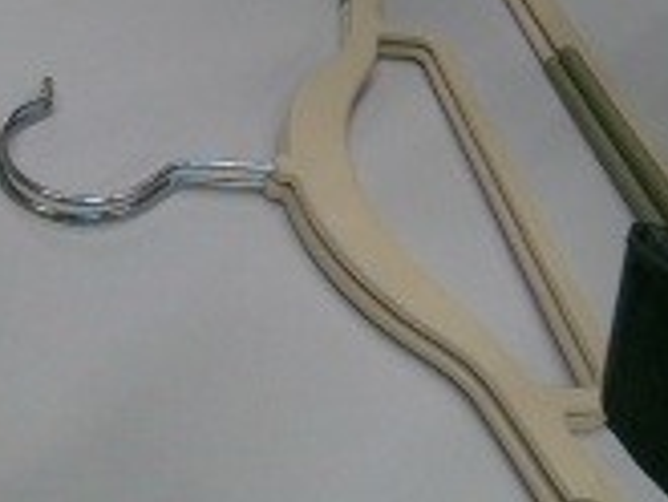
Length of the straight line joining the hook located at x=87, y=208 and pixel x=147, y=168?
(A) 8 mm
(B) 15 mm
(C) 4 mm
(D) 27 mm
D
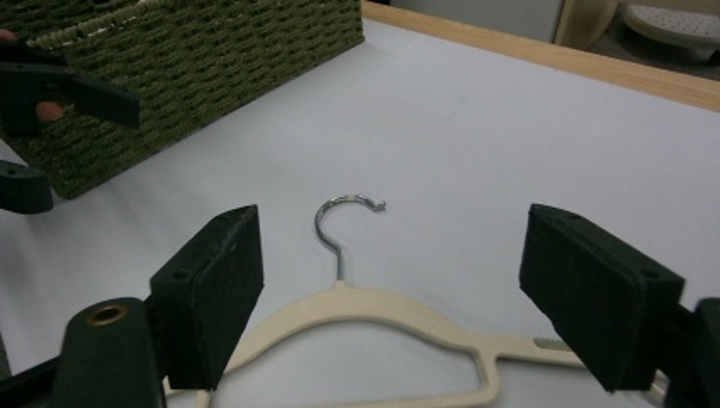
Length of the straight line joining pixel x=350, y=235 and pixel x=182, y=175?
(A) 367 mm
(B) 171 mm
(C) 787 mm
B
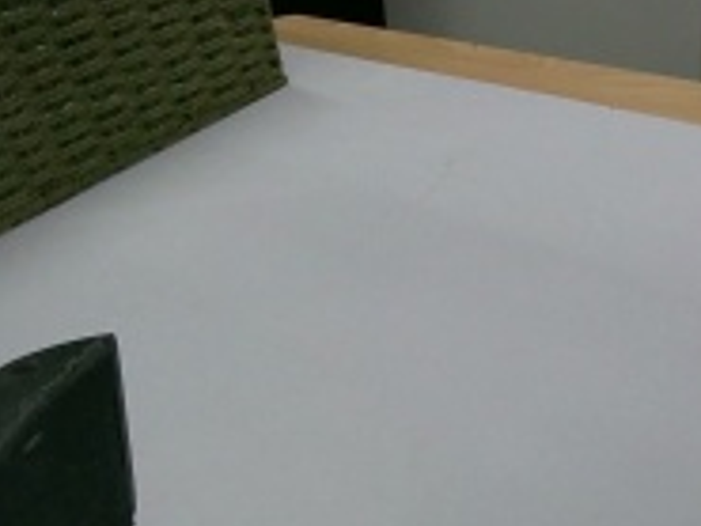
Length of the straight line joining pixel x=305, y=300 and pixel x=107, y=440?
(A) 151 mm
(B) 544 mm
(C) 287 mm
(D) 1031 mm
C
